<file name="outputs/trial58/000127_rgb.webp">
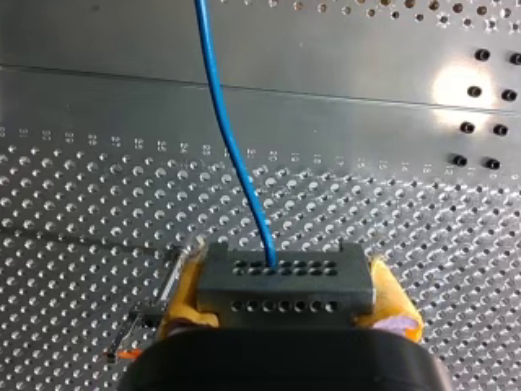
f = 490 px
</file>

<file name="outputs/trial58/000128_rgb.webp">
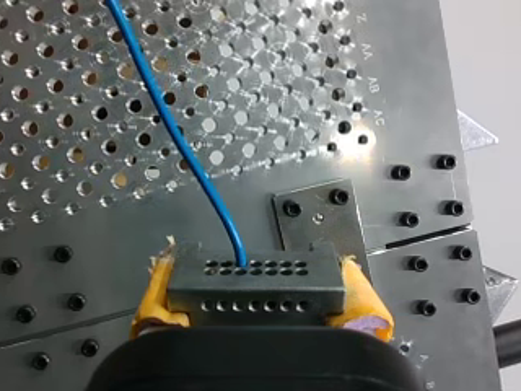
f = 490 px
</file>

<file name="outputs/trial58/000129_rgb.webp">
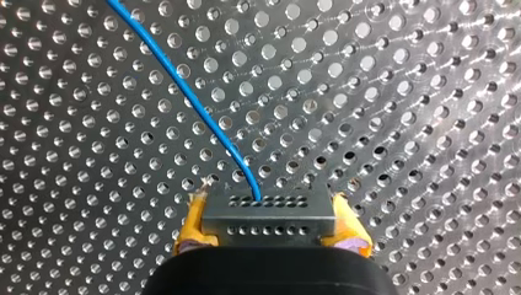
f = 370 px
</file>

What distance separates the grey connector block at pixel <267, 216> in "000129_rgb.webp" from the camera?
Depth: 4.4 inches.
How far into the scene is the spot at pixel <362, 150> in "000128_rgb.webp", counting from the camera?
12.1 inches or so.
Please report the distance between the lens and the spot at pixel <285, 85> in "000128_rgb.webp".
Roughly 11.7 inches.
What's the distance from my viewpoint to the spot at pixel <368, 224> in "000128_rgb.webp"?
I'd estimate 12.3 inches.
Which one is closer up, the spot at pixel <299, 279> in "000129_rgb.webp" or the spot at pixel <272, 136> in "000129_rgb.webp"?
The nearer one is the spot at pixel <299, 279> in "000129_rgb.webp".
